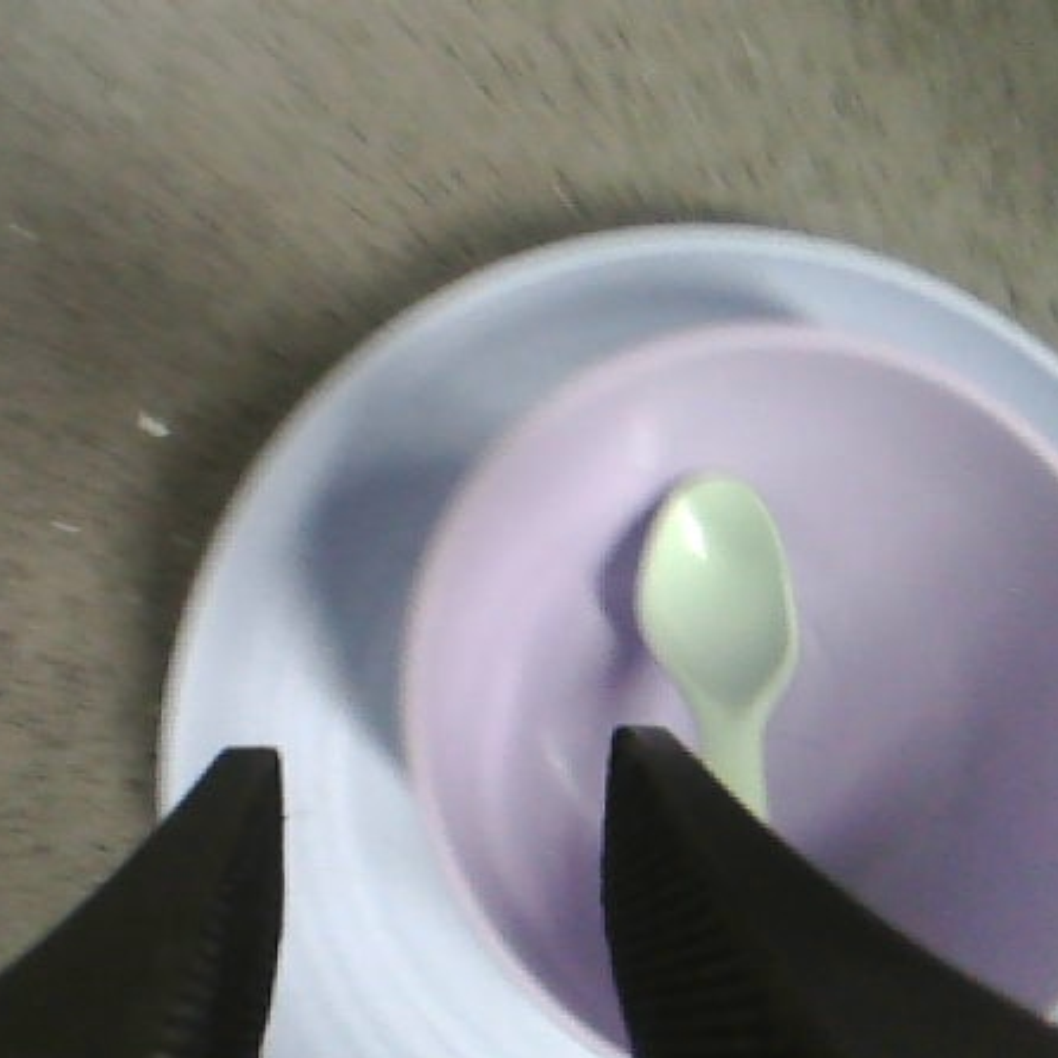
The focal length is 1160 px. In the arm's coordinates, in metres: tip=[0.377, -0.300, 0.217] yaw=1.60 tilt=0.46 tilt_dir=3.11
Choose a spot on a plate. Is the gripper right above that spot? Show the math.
Plate: pixel (404, 1033)
Going straight down, the gripper lands at: (412, 726)
Error right in the picture ≈ 0.000 m
Error up in the picture ≈ -0.064 m
Picture right, in the arm's axes = (cos(yaw), sin(yaw)) = (cos(1.60), sin(1.60)) = (-0.029, 1.000)
Picture up, in the arm's axes = (-sin(yaw), cos(yaw)) = (-1.000, -0.029)
Move = error right * picture right + error up * picture up = 0.000 * (-0.029, 1.000) + (-0.064) * (-1.000, -0.029) = (0.064, 0.002) m
Goal = tip + move = (0.377, -0.300) + (0.064, 0.002) = (0.441, -0.298) m
Length of the move = sqrt(0.064^2 + 0.002^2) = 0.064 m
Lined up (within 0.02 m)? 0.064 >= 0.02, so no
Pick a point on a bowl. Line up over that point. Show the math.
Bowl: pixel (969, 746)
Going straight down, the gripper lands at: (412, 726)
Error right in the picture ≈ 0.116 m
Error up in the picture ≈ -0.006 m
Picture right, in the arm's axes = (cos(yaw), sin(yaw)) = (cos(1.60), sin(1.60)) = (-0.029, 1.000)
Picture up, in the arm's axes = (-sin(yaw), cos(yaw)) = (-1.000, -0.029)
Move = error right * picture right + error up * picture up = 0.116 * (-0.029, 1.000) + (-0.006) * (-1.000, -0.029) = (0.003, 0.116) m
Goal = tip + move = (0.377, -0.300) + (0.003, 0.116) = (0.380, -0.184) m
Length of the move = sqrt(0.003^2 + 0.116^2) = 0.116 m
Lined up before moving (within 0.02 m)? 0.116 >= 0.02, so no
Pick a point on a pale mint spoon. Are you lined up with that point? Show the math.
Pale mint spoon: pixel (715, 582)
Going straight down, the gripper lands at: (412, 726)
Error right in the picture ≈ 0.064 m
Error up in the picture ≈ 0.027 m
Picture right, in the arm's axes = (cos(yaw), sin(yaw)) = (cos(1.60), sin(1.60)) = (-0.029, 1.000)
Picture up, in the arm's axes = (-sin(yaw), cos(yaw)) = (-1.000, -0.029)
Move = error right * picture right + error up * picture up = 0.064 * (-0.029, 1.000) + 0.027 * (-1.000, -0.029) = (-0.029, 0.063) m
Goal = tip + move = (0.377, -0.300) + (-0.029, 0.063) = (0.348, -0.237) m
Length of the move = sqrt((-0.029)^2 + 0.063^2) = 0.069 m
Lined up (within 0.02 m)? 0.069 >= 0.02, so no
